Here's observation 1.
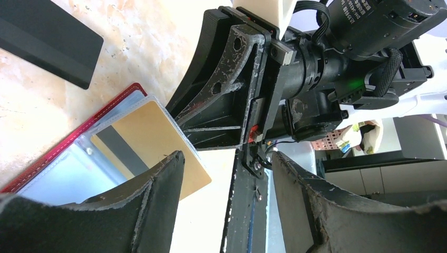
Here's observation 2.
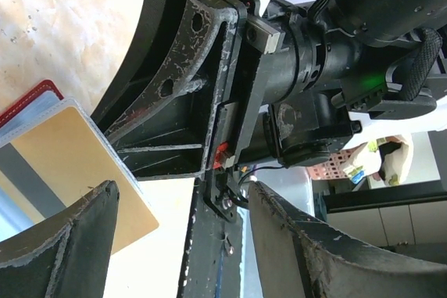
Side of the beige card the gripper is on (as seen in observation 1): right
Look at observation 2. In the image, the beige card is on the left.
